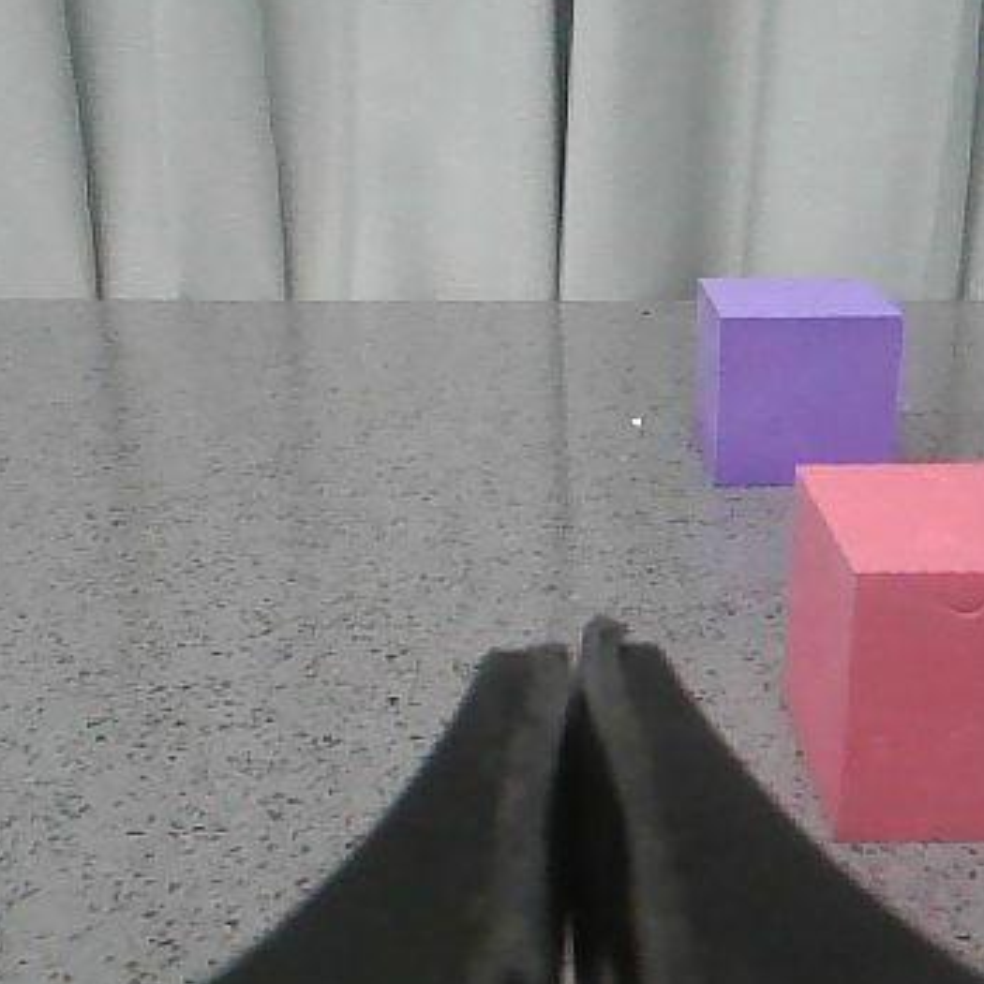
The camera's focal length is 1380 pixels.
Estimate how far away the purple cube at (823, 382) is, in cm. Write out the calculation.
Real size ≈ 7.0 cm
Edges: (695, 382), (901, 382)
Size in pixels = 901 - 695 = 206 px
Depth = focal length * real size / size in pixels = 1380 * 7.0 / 206 = 46.9 cm
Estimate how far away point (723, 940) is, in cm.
6.9
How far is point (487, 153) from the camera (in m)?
0.686
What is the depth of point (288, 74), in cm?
67.8
